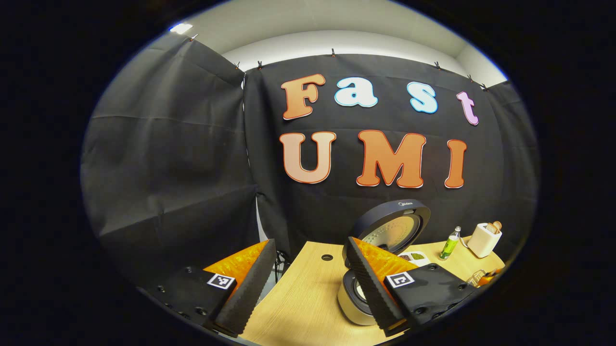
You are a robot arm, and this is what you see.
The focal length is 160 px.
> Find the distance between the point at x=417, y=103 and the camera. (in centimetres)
About 61.2 cm.
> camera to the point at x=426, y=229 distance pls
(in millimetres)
About 666 mm.
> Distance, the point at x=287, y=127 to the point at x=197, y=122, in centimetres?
About 52.1 cm.
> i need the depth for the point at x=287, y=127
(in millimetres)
About 875 mm.
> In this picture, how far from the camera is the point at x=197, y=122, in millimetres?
About 558 mm.
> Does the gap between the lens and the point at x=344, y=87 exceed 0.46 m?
Yep.
